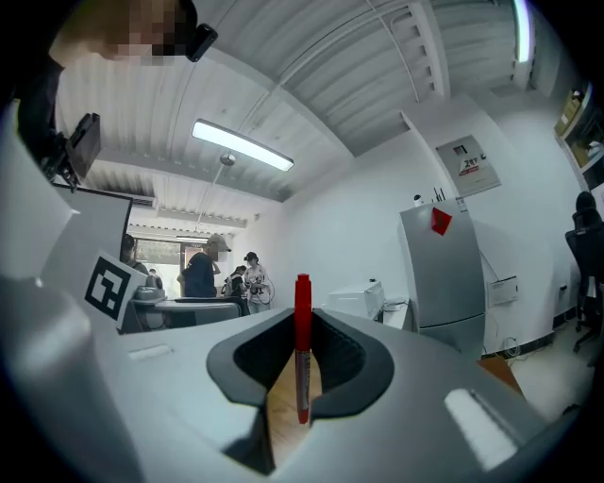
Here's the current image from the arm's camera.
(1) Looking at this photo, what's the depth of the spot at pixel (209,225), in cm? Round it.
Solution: approximately 411 centimeters
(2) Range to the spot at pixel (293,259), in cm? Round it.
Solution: approximately 254 centimeters
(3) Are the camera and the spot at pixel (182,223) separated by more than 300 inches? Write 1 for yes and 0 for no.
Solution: 0
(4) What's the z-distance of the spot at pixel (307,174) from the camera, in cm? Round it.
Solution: approximately 239 centimeters
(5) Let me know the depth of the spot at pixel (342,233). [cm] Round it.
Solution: approximately 189 centimeters
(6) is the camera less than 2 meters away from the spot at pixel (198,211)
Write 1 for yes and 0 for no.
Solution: 0
